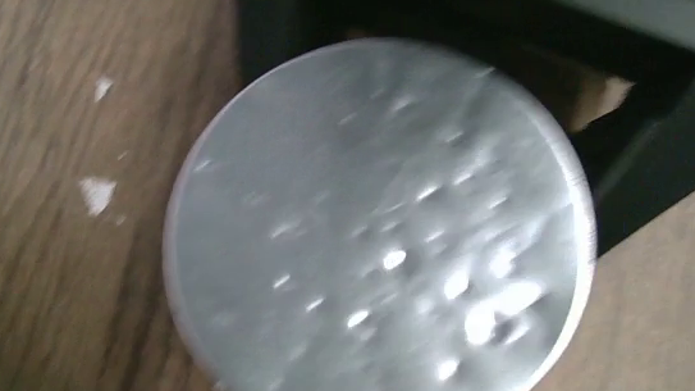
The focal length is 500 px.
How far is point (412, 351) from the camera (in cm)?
9.2
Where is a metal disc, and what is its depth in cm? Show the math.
Position in the image: (379, 224)
Endpoints: (210, 126), (550, 365)
Size in the image = √((550 - 210)² + (365 - 126)²) = 416 px
True size ≈ 8.1 cm
Depth = focal length · true size / size in the image = 500 · 8.1 / 416 = 9.7 cm
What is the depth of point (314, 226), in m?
0.099
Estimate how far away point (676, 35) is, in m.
0.097
